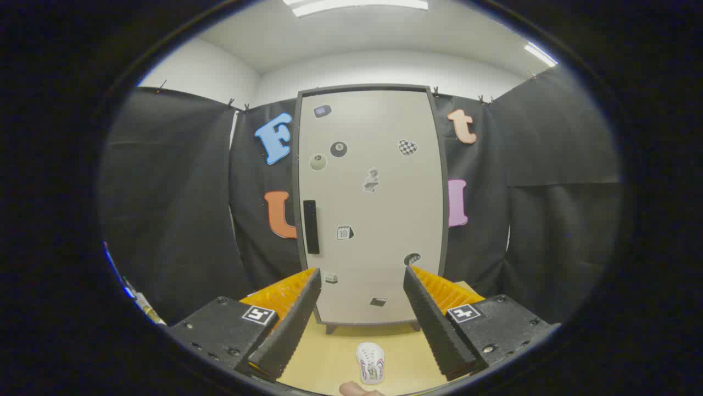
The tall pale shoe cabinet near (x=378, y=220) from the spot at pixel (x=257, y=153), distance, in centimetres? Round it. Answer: The distance is about 96 cm.
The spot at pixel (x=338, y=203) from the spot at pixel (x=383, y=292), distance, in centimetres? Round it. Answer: The distance is about 31 cm.
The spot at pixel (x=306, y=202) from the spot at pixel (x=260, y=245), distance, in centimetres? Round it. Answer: The distance is about 76 cm.
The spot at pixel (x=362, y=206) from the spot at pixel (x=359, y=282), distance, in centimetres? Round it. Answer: The distance is about 24 cm.
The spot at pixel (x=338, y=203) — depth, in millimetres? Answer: Its depth is about 427 mm.
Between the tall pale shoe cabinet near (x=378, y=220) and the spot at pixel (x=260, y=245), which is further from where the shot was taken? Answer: The spot at pixel (x=260, y=245) is further away.
